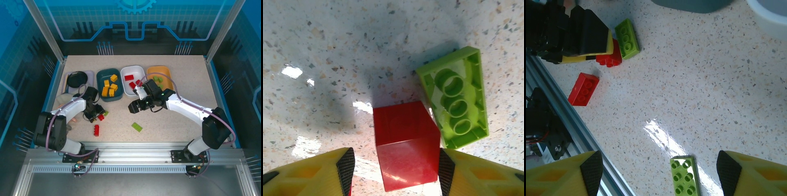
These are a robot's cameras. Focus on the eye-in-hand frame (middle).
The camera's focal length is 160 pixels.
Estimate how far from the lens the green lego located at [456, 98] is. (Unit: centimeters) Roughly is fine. That's 9 cm.
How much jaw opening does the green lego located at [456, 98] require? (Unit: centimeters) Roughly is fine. roughly 3 cm
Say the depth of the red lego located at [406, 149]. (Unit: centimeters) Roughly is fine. 8 cm or so.
